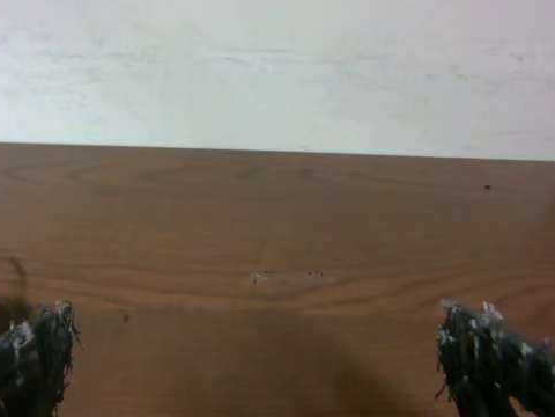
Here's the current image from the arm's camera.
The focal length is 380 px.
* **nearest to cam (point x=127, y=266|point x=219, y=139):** point x=127, y=266
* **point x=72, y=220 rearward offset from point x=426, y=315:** 2.8 inches
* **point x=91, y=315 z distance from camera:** 11.8 inches
